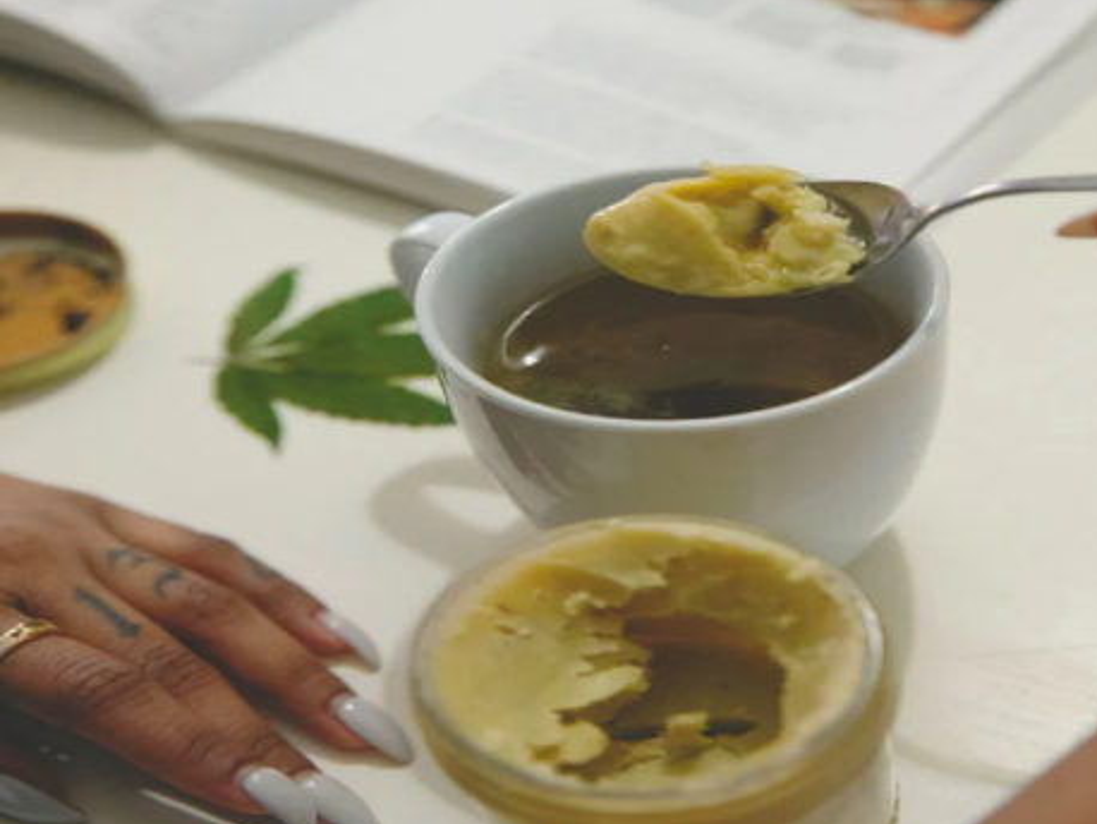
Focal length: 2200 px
Operator: How far back from the lens is the dark tea in mug seen at (686,350)?
A) 0.70 metres
B) 0.45 metres
Robot: B) 0.45 metres
Operator: Pick the farther one: the white ceramic mug seen at (674,463) or the jar rim.
A) the white ceramic mug
B) the jar rim
Robot: A) the white ceramic mug
Operator: How far back from the lens is the yellow butter on spoon seen at (726,235)?
A) 0.44 metres
B) 0.24 metres
C) 1.46 metres
D) 0.80 metres
Robot: A) 0.44 metres
Operator: The point at (13,176) is it farther from camera than the point at (70,580)?
A) No
B) Yes
Robot: B) Yes
Operator: Where along the depth axis is the point at (489,252), counting from the camera?
A) 0.46 metres
B) 0.32 metres
Robot: A) 0.46 metres
Operator: dist the jar rim seen at (669,794) to the yellow butter on spoon seen at (726,235)?
A) 0.07 metres
B) 0.14 metres
Robot: B) 0.14 metres
